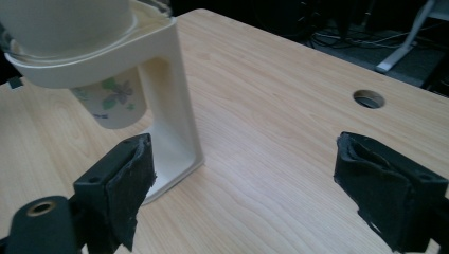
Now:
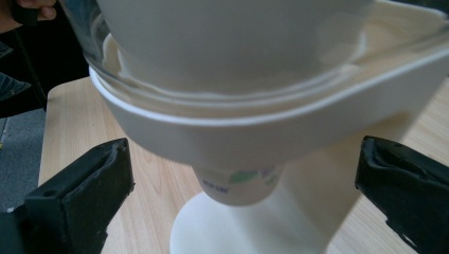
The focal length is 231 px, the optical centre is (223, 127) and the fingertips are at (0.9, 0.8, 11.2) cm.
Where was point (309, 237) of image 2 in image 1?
[182, 147]
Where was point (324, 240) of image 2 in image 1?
[192, 146]
